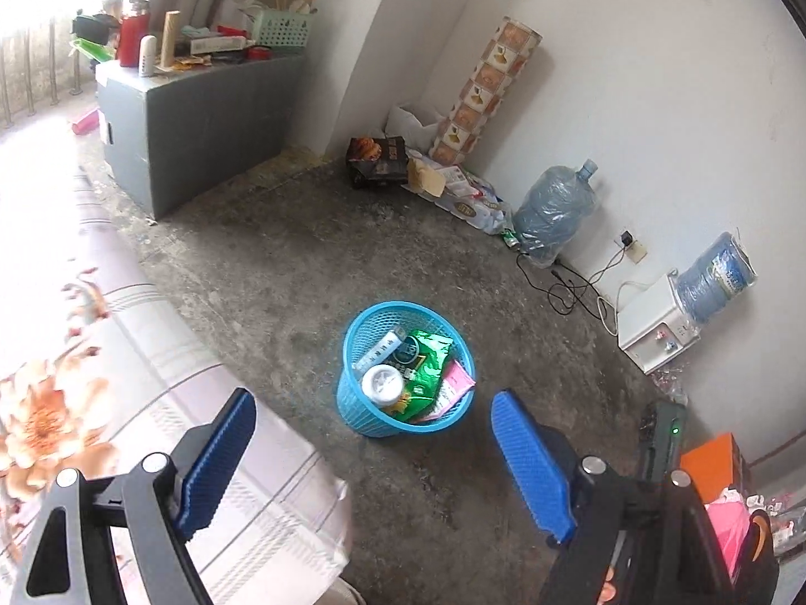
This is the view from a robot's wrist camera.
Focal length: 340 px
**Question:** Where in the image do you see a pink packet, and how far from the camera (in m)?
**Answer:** 453,385, 0.617 m

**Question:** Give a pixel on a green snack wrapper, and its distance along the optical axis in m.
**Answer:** 420,369, 0.653 m

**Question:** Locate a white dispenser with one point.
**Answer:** 654,330

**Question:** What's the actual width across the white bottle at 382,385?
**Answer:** 0.067 m

